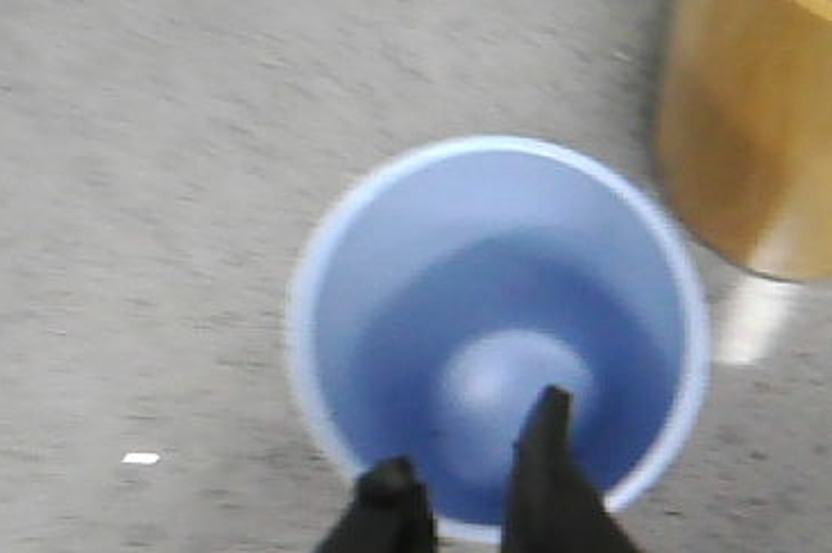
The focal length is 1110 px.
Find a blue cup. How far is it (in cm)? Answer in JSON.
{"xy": [486, 270], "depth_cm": 26.4}
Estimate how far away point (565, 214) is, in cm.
23.2
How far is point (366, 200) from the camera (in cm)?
21.7
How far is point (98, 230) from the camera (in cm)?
33.3
